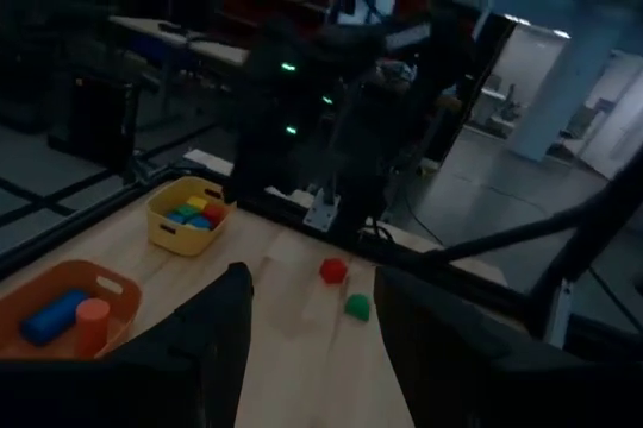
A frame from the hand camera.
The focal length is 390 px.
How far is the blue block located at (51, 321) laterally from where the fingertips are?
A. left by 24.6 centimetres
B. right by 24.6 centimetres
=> A
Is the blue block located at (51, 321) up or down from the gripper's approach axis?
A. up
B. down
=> B
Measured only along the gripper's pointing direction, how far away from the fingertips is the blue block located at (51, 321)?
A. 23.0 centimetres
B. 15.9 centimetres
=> A
